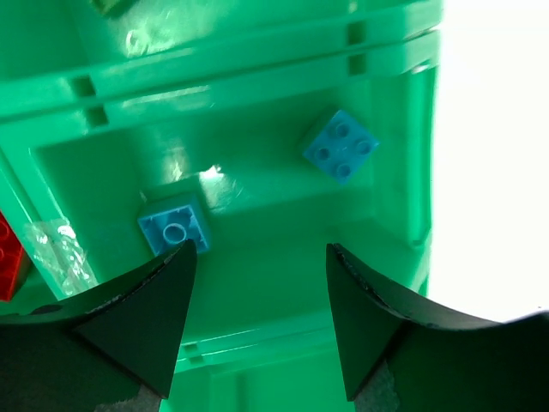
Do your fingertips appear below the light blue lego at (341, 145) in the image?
yep
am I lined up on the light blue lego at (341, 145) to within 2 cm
nope
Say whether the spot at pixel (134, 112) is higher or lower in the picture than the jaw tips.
higher
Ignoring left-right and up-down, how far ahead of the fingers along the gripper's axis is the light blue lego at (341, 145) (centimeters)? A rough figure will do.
approx. 6 cm
